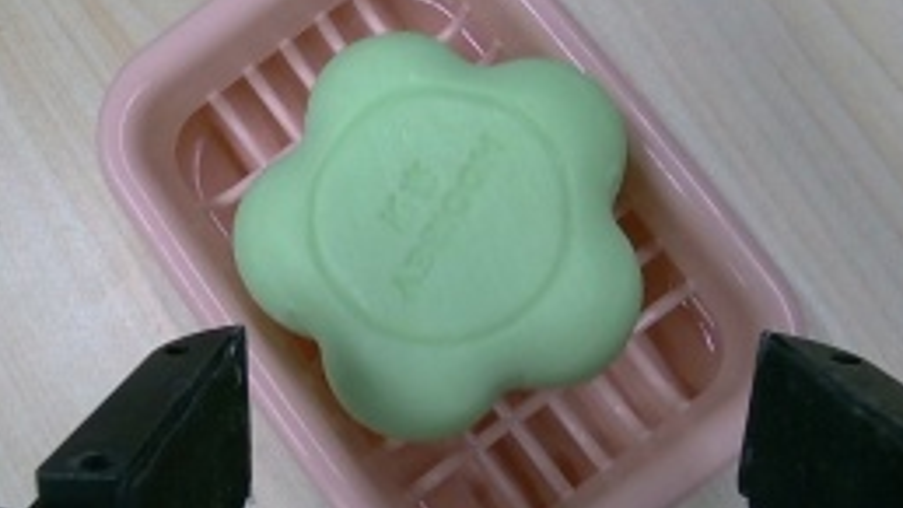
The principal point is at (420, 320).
Q1. in camera coordinates (x forward, y left, z up), what is the position of the green flower-shaped soap? use centimetres.
A1. (11.1, -0.3, 1.3)

